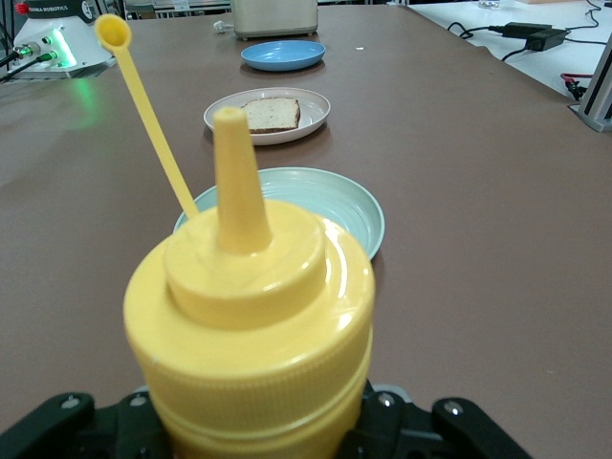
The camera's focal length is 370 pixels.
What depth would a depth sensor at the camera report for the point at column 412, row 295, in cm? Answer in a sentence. Relative to the camera, the point at column 412, row 295 sits at a depth of 30.8 cm.
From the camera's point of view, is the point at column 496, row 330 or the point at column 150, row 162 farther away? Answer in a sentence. In this photo, of the point at column 150, row 162 and the point at column 496, row 330, the more distant one is the point at column 150, row 162.
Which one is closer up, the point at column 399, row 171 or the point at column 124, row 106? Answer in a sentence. Between the point at column 399, row 171 and the point at column 124, row 106, the one closer to the camera is the point at column 399, row 171.
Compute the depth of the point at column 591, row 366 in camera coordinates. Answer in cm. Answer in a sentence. In this image, the depth of the point at column 591, row 366 is roughly 25.0 cm.
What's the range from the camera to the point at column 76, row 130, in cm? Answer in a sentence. The range from the camera to the point at column 76, row 130 is 61.2 cm.
